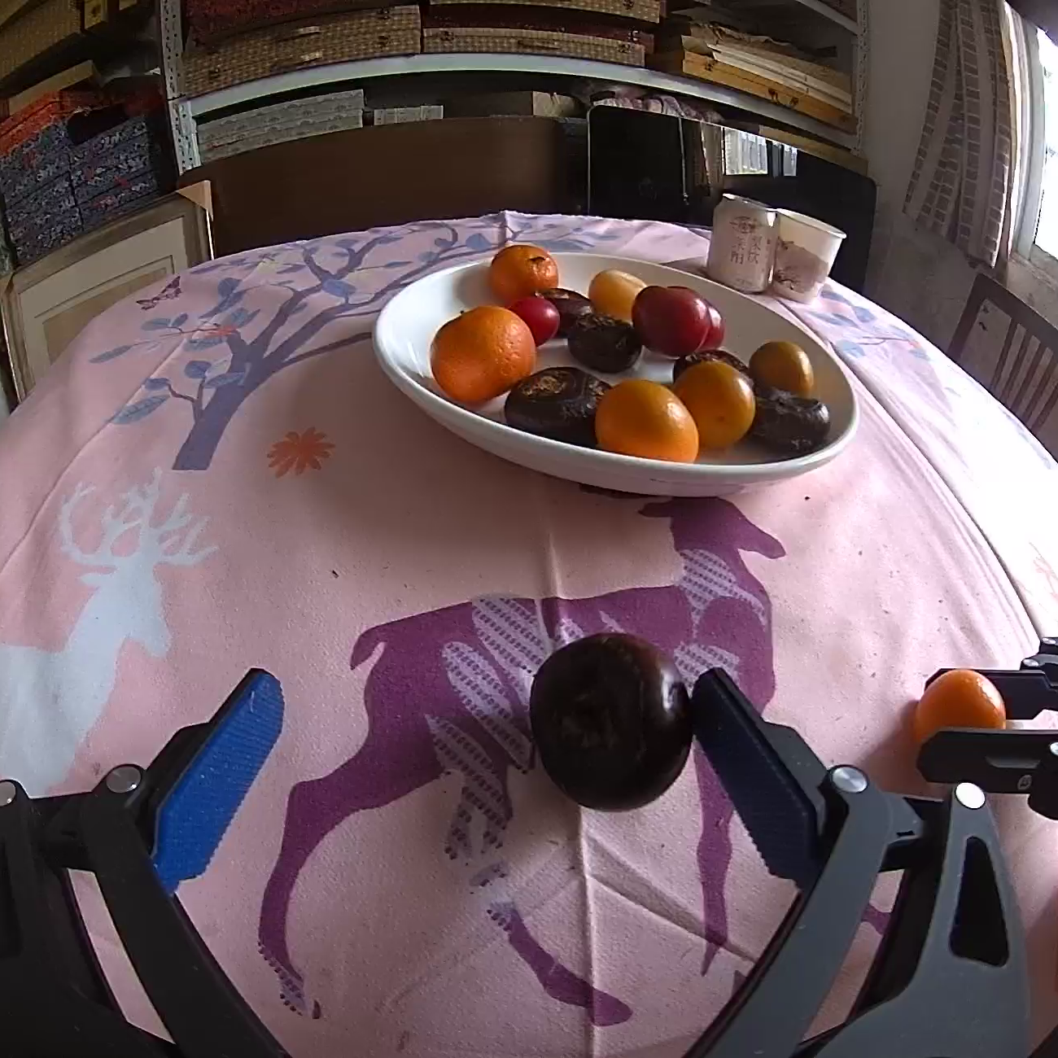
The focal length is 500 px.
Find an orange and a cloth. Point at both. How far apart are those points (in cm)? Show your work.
Orange: at (484, 351), depth: about 19.3 cm
Cloth: at (213, 494), depth: about 20.1 cm
Difference in the image plane: about 13.4 cm
Depth difference = 20.1 - 19.3 = 0.8 cm
Distance = sqrt(difference in the image plane^2 + depth difference^2) = sqrt(13.4^2 + 0.8^2) = 13.4 cm
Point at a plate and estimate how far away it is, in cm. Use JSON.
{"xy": [408, 325], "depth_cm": 25.1}
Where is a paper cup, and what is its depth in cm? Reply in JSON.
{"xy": [806, 244], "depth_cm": 33.5}
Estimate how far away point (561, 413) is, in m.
0.19
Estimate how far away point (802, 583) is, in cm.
16.4
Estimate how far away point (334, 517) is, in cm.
18.9
